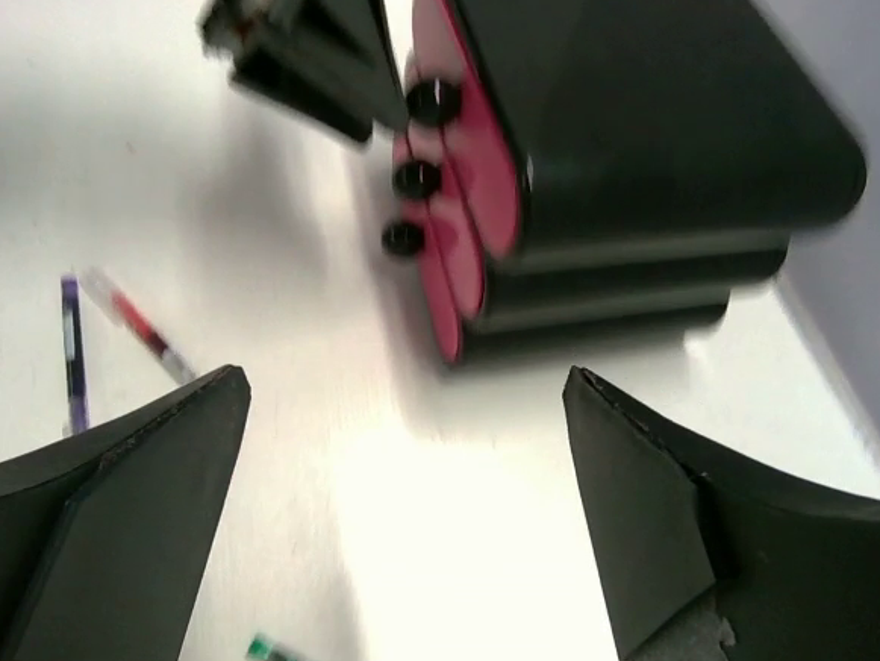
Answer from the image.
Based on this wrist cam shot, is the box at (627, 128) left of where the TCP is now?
No

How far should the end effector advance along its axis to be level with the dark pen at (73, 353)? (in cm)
Estimated 12.6 cm.

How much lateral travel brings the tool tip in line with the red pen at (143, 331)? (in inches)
7.0 in to the left, approximately.

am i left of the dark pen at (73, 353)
No

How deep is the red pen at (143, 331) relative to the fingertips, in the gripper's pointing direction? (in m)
Looks like 0.146 m.

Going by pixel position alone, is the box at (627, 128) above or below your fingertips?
In the photo, the box at (627, 128) is above the fingertips.

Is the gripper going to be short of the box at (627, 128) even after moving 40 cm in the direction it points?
No

